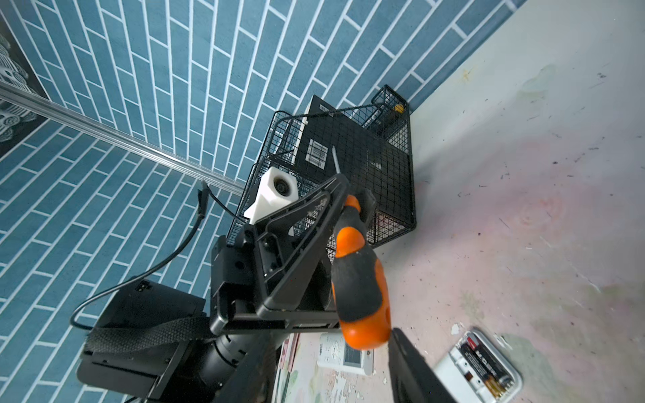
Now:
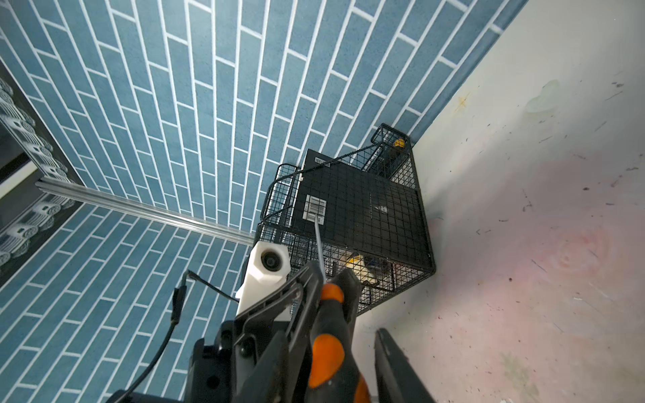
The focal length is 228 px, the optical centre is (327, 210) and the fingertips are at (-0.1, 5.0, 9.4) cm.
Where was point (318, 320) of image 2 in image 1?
[342, 218]
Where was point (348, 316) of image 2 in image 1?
[364, 221]
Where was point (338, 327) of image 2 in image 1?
[359, 224]
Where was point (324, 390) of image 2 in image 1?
[352, 256]
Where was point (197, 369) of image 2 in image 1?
[225, 254]
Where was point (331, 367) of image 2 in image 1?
[357, 245]
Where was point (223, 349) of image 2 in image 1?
[247, 242]
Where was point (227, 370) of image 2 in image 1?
[249, 260]
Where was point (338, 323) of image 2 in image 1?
[358, 222]
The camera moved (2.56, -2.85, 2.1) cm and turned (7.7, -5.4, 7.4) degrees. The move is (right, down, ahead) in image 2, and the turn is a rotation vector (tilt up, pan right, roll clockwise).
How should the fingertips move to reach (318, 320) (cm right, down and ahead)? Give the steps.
In image 1: (342, 218)
Lens distortion: small, but non-square pixels can throw off triangulation
Estimated depth ≈ 11.0 cm
Right of the camera ≈ -0.4 cm
Down from the camera ≈ 4.9 cm
Offset = (right, down, depth) - fingertips = (-0.4, 4.9, 11.0) - (-0.1, 5.0, 9.4) = (-0.3, -0.1, 1.6) cm
Between the fingers? maybe
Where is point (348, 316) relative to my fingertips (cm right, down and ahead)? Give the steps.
In image 1: (364, 221)
Lens distortion: small, but non-square pixels can throw off triangulation
Estimated depth ≈ 12.0 cm
Right of the camera ≈ 1.1 cm
Down from the camera ≈ 5.2 cm
Offset = (right, down, depth) - fingertips = (1.1, 5.2, 12.0) - (-0.1, 5.0, 9.4) = (1.2, 0.2, 2.6) cm
Between the fingers? no
